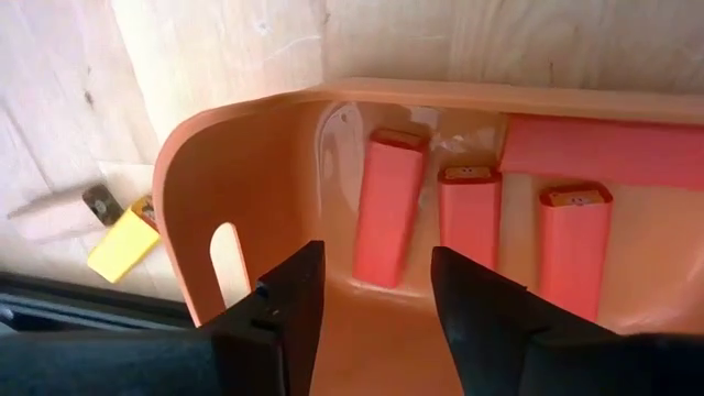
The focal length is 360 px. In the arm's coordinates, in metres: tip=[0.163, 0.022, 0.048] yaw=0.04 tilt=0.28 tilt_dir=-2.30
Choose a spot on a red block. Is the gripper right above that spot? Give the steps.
Red block: pixel (397, 149)
Spot straight below the gripper: (401, 188)
Gap right in the image ~ -0.003 m
Gap up in the image ~ 0.017 m
Image right, in the arm's axes = (cos(yaw), sin(yaw)) = (cos(0.04), sin(0.04)) = (0.999, 0.040)
Image up, in the arm's axes = (-sin(yaw), cos(yaw)) = (-0.040, 0.999)
Move = gap right * image right + gap up * image up = -0.003 * (0.999, 0.040) + 0.017 * (-0.040, 0.999) = (-0.004, 0.017) m
Goal = tip + move = (0.163, 0.022) + (-0.004, 0.017) = (0.159, 0.039) m
Length of the move = sqrt((-0.004)**2 + 0.017**2) = 0.017 m
Lined up (within 0.02 m)? 0.017 < 0.02, so yes
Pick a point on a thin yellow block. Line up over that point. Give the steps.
Thin yellow block: pixel (130, 240)
Spot straight below the gripper: (401, 188)
Gap right in the image ~ -0.154 m
Gap up in the image ~ -0.053 m
Image right, in the arm's axes = (cos(yaw), sin(yaw)) = (cos(0.04), sin(0.04)) = (0.999, 0.040)
Image up, in the arm's axes = (-sin(yaw), cos(yaw)) = (-0.040, 0.999)
Move = gap right * image right + gap up * image up = -0.154 * (0.999, 0.040) + (-0.053) * (-0.040, 0.999) = (-0.152, -0.059) m
Goal = tip + move = (0.163, 0.022) + (-0.152, -0.059) = (0.011, -0.037) m
Length of the move = sqrt((-0.152)**2 + (-0.059)**2) = 0.163 m
Lined up before the move (within 0.02 m)? 0.163 >= 0.02, so no
